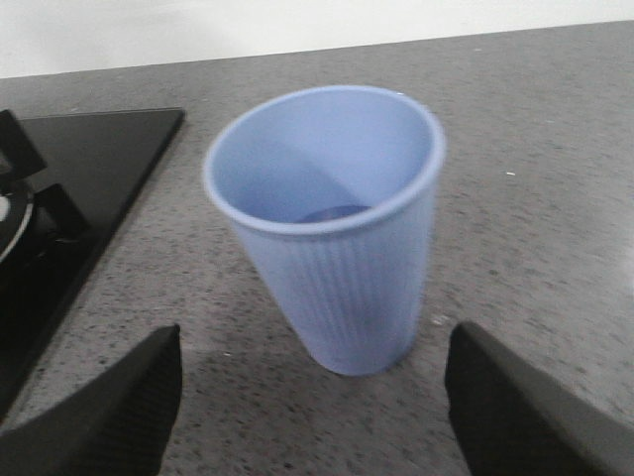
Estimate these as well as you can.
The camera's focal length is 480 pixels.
Query: From where the camera stands, is the spot at pixel x=369, y=149 or the spot at pixel x=570, y=64 closer?
Result: The spot at pixel x=369, y=149
Query: Distance from camera to the spot at pixel x=264, y=323: does it exceed 40 cm? Return a boolean.
Result: False
Query: Report the depth value at the spot at pixel x=202, y=112. No need to be exact.
Result: 42 cm
Query: Find the depth of the spot at pixel x=330, y=299. No need to be exact.
Result: 17 cm
Query: If I drew a straight line from the spot at pixel x=168, y=397 to the spot at pixel x=202, y=112, how long would it be? No need to be exact.
Result: 35 cm
Query: Checking: how far is the spot at pixel x=168, y=397 from my camera right now? No need to be exact.
Result: 11 cm
